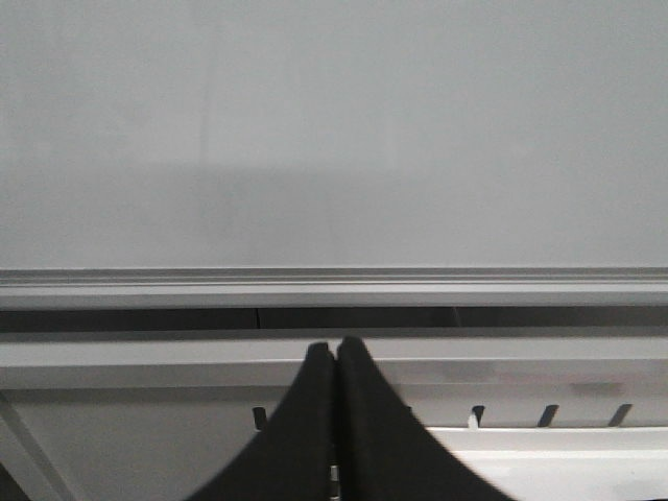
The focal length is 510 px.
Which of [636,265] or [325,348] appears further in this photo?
[636,265]

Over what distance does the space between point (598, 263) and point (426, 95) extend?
118mm

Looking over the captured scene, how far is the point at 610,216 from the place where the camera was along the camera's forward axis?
0.763 feet

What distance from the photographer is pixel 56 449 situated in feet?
1.05

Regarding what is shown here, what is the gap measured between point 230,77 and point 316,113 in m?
0.04

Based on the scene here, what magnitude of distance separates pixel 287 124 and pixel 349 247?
6.3 cm

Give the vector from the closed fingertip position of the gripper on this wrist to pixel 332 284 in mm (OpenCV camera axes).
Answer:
(-3, -13, 95)

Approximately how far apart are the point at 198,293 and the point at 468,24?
0.15 m

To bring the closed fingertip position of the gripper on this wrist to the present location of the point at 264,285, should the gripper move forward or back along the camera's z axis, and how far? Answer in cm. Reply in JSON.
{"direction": "forward", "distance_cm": 9.6}

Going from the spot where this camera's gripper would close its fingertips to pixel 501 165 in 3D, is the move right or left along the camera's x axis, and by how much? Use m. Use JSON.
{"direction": "right", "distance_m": 0.070}

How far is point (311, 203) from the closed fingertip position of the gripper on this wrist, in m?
0.11

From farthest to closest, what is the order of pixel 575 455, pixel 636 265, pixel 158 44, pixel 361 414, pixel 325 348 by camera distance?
pixel 575 455
pixel 636 265
pixel 158 44
pixel 325 348
pixel 361 414

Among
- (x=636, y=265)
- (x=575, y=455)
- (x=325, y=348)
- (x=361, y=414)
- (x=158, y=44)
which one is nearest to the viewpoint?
(x=361, y=414)

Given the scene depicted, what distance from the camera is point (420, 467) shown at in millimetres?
67

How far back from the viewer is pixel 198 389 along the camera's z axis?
29.6 centimetres

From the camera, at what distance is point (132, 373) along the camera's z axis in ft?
0.87

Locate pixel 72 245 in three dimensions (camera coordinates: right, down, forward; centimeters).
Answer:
(-11.8, 0.3, 23.0)

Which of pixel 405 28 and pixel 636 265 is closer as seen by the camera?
pixel 405 28

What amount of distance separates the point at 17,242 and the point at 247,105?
4.83 inches

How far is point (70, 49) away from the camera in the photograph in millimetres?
181

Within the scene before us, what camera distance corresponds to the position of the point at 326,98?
0.20 m

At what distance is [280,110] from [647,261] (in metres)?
0.18

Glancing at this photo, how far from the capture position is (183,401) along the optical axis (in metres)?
0.30

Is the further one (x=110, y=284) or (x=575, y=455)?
(x=575, y=455)

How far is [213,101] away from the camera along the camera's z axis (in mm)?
195

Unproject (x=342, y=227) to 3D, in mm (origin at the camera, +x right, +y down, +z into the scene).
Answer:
(2, -6, 226)

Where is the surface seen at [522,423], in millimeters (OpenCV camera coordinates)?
(111, 111, 311)
